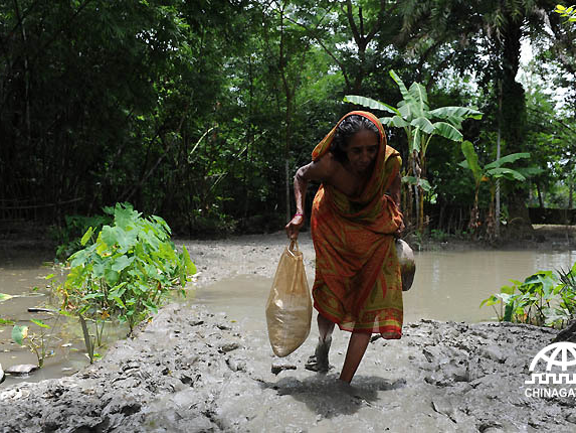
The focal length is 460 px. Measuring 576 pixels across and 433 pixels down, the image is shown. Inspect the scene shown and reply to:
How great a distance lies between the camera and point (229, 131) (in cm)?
1331

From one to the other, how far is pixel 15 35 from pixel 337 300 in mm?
7931

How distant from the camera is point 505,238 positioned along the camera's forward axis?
39.5 feet

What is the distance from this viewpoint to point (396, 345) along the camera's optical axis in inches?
126

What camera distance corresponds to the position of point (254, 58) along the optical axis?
13514 millimetres

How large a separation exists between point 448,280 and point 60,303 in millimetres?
4847

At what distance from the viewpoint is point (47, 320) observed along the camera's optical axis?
12.4 ft

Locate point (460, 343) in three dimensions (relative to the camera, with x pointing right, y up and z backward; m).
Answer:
(1.18, -0.86, -3.13)

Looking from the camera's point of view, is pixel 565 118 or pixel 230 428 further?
pixel 565 118

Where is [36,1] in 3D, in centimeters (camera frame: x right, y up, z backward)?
(-385, 329, -718)

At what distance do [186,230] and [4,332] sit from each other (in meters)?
8.89

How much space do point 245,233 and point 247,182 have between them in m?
1.53

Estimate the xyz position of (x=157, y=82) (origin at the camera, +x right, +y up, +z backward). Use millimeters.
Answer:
(-2881, 2961, -10285)

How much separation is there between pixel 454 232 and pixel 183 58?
8917 millimetres

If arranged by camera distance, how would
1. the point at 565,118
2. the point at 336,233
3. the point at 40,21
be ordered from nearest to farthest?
the point at 336,233 → the point at 40,21 → the point at 565,118

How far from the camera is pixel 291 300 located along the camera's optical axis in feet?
8.07

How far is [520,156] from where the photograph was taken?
10.5 meters

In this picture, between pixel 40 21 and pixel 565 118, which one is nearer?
pixel 40 21

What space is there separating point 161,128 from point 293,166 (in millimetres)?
4878

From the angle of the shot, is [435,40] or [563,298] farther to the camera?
[435,40]

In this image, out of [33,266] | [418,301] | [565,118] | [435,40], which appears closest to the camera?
[418,301]

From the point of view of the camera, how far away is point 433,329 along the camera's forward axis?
358 centimetres

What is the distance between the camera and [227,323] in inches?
146
